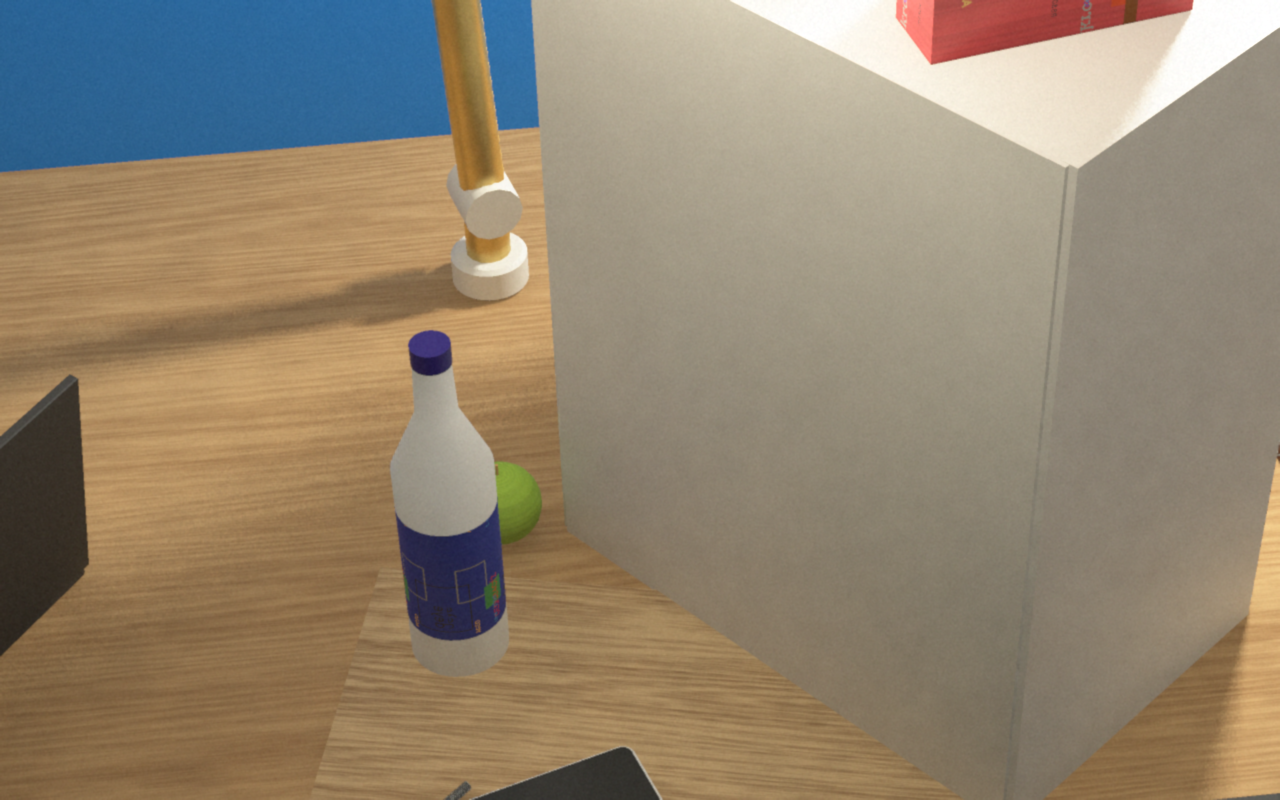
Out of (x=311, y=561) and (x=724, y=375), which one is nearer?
(x=724, y=375)

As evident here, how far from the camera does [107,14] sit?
2414mm

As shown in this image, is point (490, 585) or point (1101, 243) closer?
point (1101, 243)

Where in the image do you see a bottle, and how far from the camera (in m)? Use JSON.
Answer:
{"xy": [448, 524], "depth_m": 1.889}

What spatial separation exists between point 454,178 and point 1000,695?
769mm

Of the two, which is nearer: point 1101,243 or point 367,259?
point 1101,243

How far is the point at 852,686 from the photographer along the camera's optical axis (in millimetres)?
1923

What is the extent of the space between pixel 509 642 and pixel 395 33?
0.705m

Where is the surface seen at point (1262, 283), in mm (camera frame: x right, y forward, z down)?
(420, 1753, -79)

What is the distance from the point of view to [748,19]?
5.345 ft

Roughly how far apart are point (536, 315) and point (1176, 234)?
0.826 meters

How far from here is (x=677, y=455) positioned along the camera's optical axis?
1.940 metres

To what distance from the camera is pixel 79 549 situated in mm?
2065

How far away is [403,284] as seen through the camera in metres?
2.367

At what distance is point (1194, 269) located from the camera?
5.460ft

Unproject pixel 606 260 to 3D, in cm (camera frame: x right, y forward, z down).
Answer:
(-2.4, 187.9, -10.1)

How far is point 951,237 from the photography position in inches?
62.67

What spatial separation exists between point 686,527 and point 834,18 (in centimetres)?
50.4
